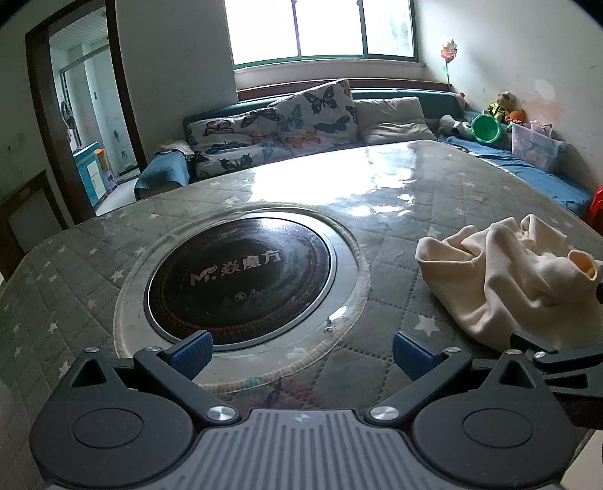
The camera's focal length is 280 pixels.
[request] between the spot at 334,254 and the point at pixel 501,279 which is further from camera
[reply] spot at 334,254
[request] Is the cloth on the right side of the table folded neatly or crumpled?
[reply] Crumpled
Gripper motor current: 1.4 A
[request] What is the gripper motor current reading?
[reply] 1.4 A
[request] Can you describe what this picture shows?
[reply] A robot gripper faces a table with a quilted-pattern cover, a round black cooktop set in the middle and a beige cloth on the right, with a cushioned sofa under a window behind it.
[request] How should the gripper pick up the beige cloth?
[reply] Pinch a raised fold and lift gently
